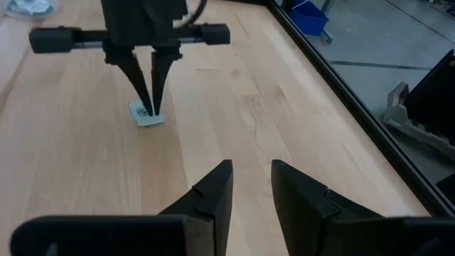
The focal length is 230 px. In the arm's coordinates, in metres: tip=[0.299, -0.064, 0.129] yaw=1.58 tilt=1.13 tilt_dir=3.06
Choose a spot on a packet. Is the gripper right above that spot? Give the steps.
Packet: pixel (147, 114)
Going straight down, the gripper lands at: (209, 252)
Offset right in the picture ~ -0.091 m
Offset up in the picture ~ 0.152 m
Picture right, in the arm's axes = (cos(yaw), sin(yaw)) = (cos(1.58), sin(1.58)) = (-0.009, 1.000)
Picture up, in the arm's axes = (-sin(yaw), cos(yaw)) = (-1.000, -0.009)
Move = offset right * picture right + offset up * picture up = -0.091 * (-0.009, 1.000) + 0.152 * (-1.000, -0.009) = (-0.151, -0.092) m
Goal = tip + move = (0.299, -0.064) + (-0.151, -0.092) = (0.148, -0.156) m
Distance to move = sqrt((-0.151)**2 + (-0.092)**2) = 0.177 m
Lined up (within 0.02 m)? 0.177 >= 0.02, so no
